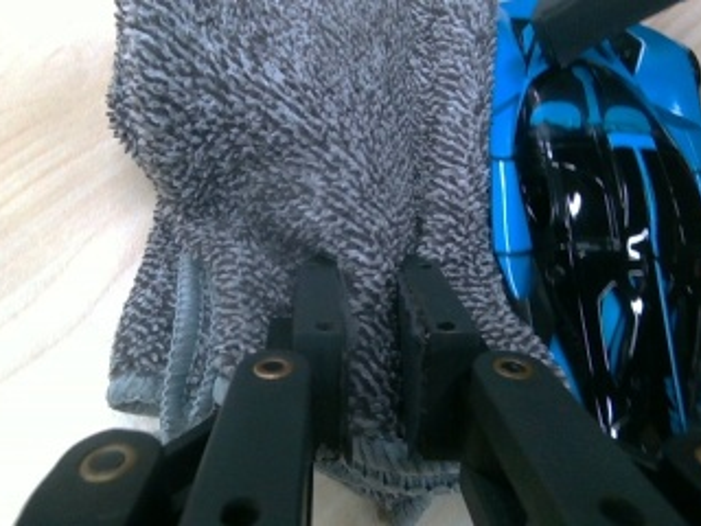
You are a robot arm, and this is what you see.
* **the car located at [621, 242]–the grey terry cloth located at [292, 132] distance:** 8 centimetres.
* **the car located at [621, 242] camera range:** 11 centimetres.
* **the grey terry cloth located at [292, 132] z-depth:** 8 centimetres.
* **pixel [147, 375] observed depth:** 9 centimetres.
